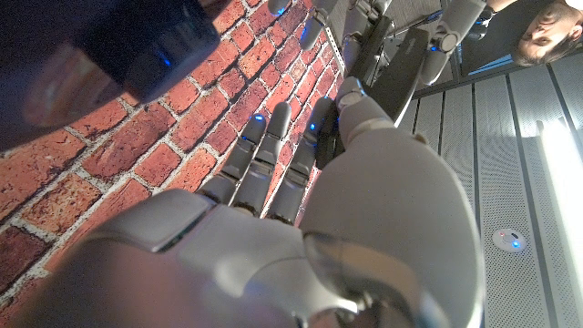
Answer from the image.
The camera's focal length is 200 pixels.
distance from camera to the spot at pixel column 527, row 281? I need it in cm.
The depth is 88.2 centimetres.

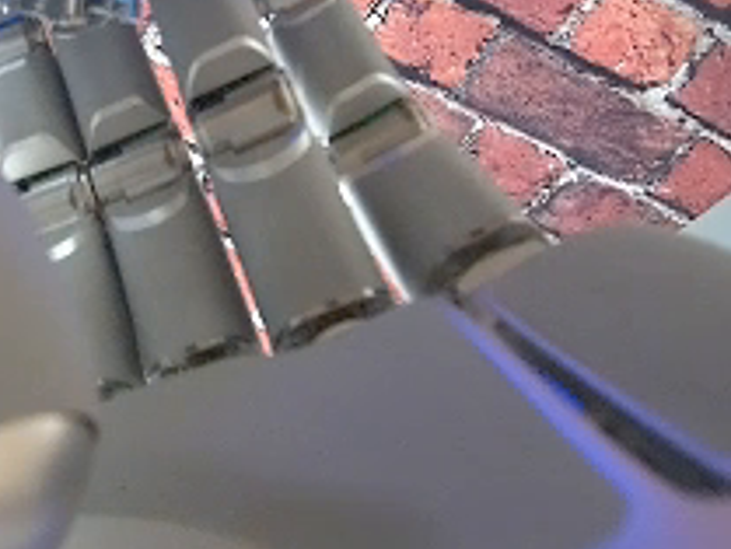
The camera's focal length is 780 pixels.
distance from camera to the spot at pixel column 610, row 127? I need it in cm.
The depth is 75.9 centimetres.

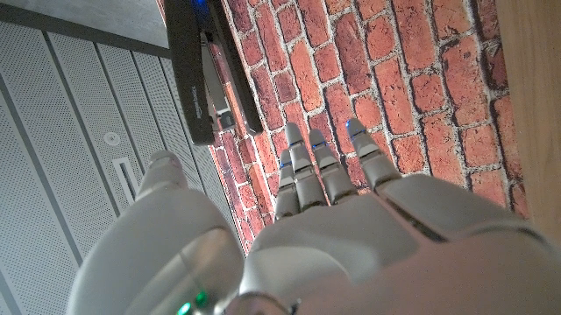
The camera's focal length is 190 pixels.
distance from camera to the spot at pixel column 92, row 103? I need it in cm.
The depth is 103.6 centimetres.

